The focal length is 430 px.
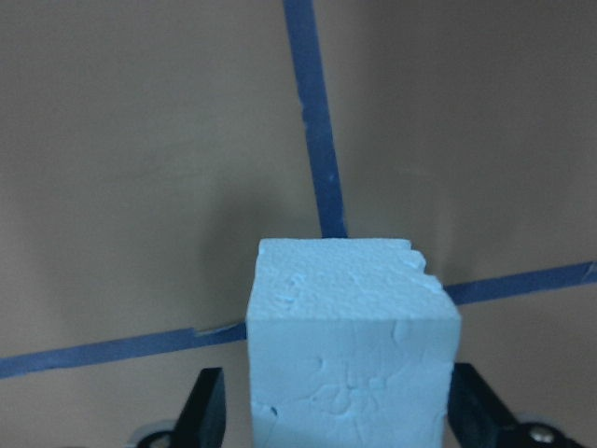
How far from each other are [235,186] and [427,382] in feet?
0.31

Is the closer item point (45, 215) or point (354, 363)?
point (354, 363)

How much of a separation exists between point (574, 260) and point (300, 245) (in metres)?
0.11

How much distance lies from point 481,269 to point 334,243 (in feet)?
0.21

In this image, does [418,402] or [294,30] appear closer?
[418,402]

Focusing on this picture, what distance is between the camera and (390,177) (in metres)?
0.17

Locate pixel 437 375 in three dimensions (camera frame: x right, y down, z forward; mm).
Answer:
(38, 42, 121)

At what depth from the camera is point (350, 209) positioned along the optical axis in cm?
16.8

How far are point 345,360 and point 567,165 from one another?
0.12 meters

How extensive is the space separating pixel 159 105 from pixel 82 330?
101 mm

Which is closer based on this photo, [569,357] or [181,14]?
[181,14]

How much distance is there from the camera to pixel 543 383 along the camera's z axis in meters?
0.20

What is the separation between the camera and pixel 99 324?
182mm

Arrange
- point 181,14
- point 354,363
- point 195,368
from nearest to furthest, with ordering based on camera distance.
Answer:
point 354,363 → point 181,14 → point 195,368

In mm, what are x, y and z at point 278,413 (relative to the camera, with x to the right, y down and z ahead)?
(-7, 54, 125)

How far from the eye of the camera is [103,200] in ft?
0.54

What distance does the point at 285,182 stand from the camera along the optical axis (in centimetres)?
16.4

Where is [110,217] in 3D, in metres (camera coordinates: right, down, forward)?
(-0.074, -0.003, 0.168)

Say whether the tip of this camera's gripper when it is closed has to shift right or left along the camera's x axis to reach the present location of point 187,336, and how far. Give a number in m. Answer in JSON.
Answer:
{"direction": "left", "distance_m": 0.061}

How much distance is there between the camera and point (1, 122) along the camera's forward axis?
0.16 meters

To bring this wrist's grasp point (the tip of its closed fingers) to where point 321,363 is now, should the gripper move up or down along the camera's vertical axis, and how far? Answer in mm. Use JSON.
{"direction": "up", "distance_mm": 19}

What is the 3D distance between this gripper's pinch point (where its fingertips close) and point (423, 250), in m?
0.06

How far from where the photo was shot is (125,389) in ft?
0.63

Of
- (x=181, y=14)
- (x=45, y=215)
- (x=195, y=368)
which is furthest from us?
(x=195, y=368)

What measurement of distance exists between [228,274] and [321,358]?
0.223 feet

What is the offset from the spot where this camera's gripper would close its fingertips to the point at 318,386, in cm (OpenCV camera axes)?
(-0.7, -1.2, -3.7)

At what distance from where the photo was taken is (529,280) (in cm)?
17.9
